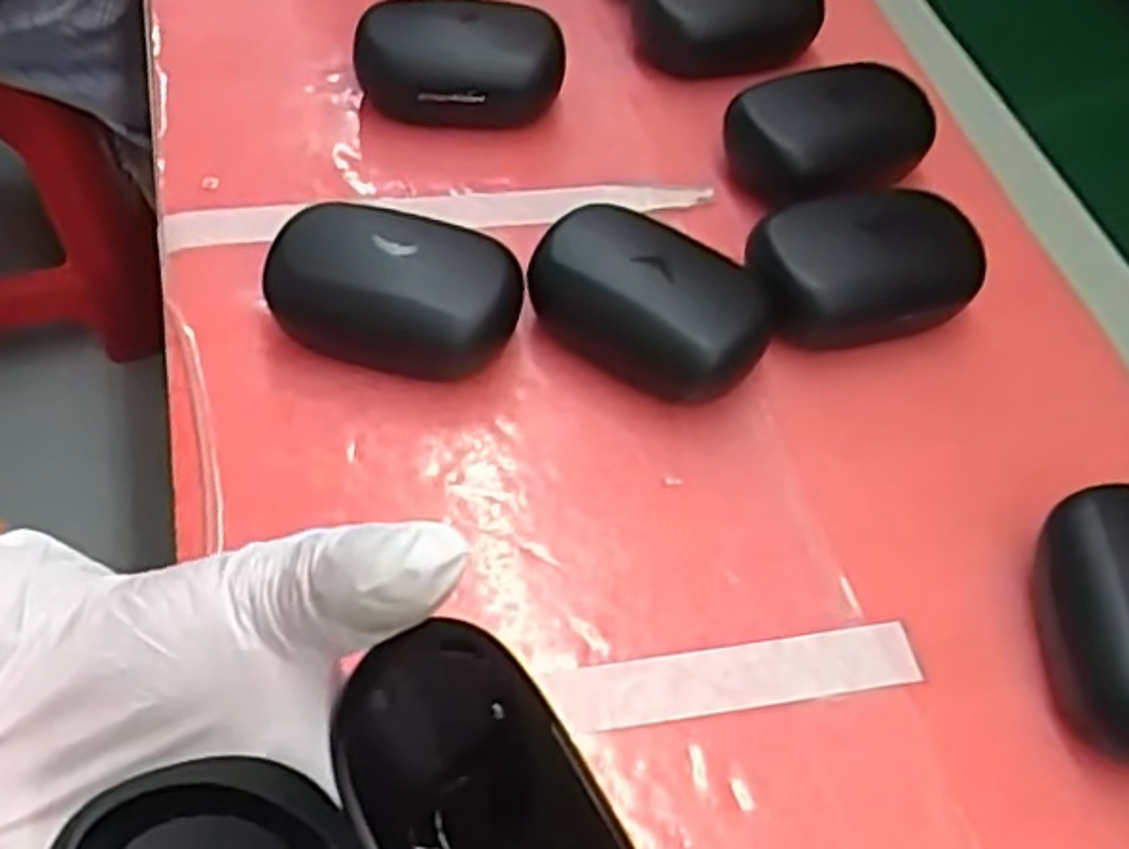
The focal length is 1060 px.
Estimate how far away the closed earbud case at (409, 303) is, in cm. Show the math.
Edge pixels: (266, 256), (517, 322)
Actual size ≈ 9.1 cm
Apparent size = √((517 − 266)² + (322 − 256)²) = 260 px
Depth = focal length × actual size ÷ apparent size = 1060 × 9.1 ÷ 260 = 37.1 cm
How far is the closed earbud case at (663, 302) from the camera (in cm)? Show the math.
Edge pixels: (540, 239), (759, 359)
Actual size ≈ 8.8 cm
Apparent size = √((759 − 540)² + (359 − 239)²) = 250 px
Depth = focal length × actual size ÷ apparent size = 1060 × 8.8 ÷ 250 = 37.3 cm
